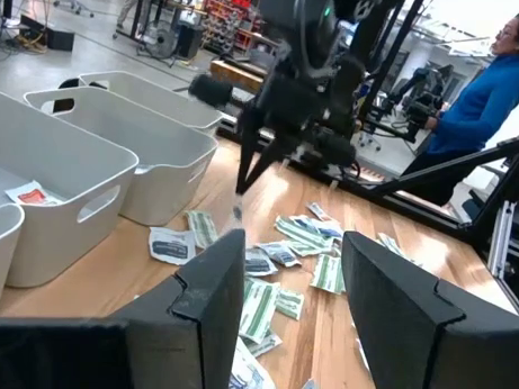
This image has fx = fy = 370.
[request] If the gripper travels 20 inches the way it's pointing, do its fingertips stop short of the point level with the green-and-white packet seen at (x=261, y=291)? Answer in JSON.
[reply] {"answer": false}
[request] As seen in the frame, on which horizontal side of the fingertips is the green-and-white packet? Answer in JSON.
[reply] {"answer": "left"}
